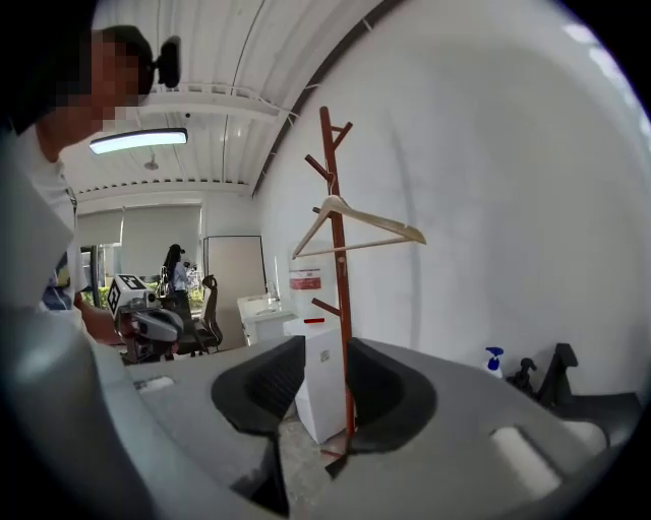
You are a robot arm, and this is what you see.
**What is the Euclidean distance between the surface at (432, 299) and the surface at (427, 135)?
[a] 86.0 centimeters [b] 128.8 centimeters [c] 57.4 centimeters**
c

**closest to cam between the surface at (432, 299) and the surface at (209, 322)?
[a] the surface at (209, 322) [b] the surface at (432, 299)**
b

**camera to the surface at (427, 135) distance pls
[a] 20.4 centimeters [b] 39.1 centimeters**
b

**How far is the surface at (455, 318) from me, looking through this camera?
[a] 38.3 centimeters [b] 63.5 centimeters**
a

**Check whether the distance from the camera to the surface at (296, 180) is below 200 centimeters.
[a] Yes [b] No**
a

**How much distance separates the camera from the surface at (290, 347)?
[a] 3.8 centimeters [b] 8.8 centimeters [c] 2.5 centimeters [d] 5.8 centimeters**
b

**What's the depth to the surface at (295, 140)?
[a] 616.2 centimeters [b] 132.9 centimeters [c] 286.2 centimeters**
b

